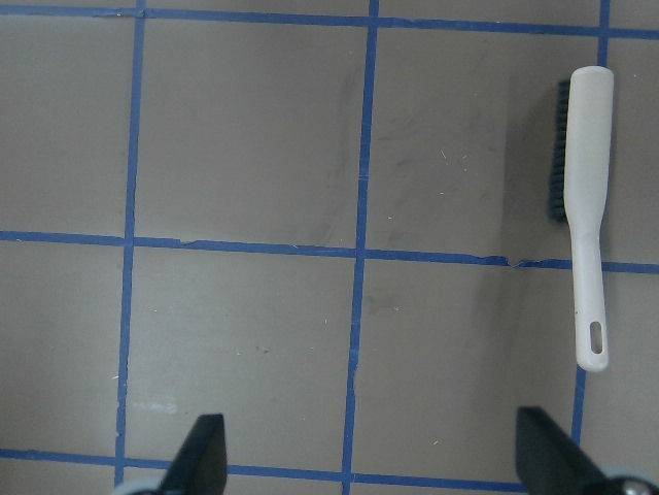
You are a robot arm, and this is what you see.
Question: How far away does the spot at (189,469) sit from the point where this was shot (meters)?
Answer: 0.114 meters.

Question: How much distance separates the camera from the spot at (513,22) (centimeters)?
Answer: 48.4 centimeters.

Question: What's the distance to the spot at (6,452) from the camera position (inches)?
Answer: 20.3 inches.

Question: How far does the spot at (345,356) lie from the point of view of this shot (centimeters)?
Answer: 50.2 centimeters.

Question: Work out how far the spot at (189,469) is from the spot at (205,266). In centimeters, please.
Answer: 40.2 centimeters.

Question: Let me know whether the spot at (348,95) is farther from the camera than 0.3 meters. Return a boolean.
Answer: True

